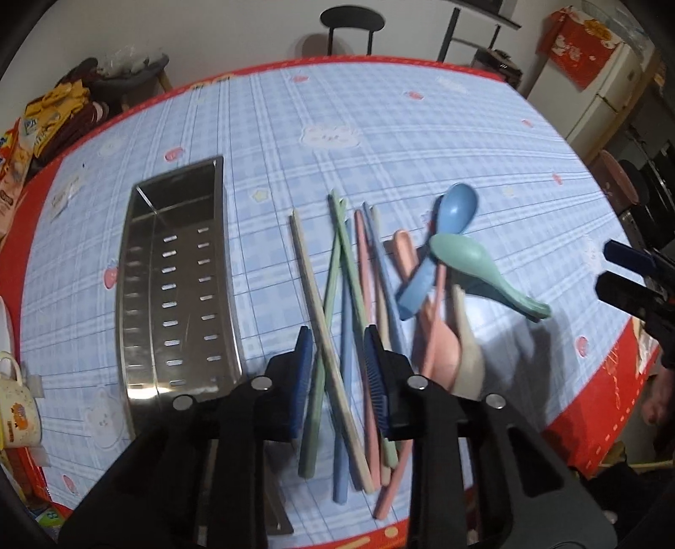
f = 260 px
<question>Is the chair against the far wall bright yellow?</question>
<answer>No, the chair by the far wall is black.</answer>
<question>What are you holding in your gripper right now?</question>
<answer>Nothing, as far as I can see.</answer>
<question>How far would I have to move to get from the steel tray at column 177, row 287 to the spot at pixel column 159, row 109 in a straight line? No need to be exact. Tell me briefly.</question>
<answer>Estimated: 34 centimeters.</answer>
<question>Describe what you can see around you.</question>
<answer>A table with a blue checked cloth and a red border holds a slotted metal tray, a loose pile of pastel chopsticks and several spoons. A cream mug and some colourful packages are off to the left. Beyond the table are a dark chair, a pale wall and a white appliance with a red cloth on it.</answer>
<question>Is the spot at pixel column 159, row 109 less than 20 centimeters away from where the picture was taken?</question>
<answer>No</answer>
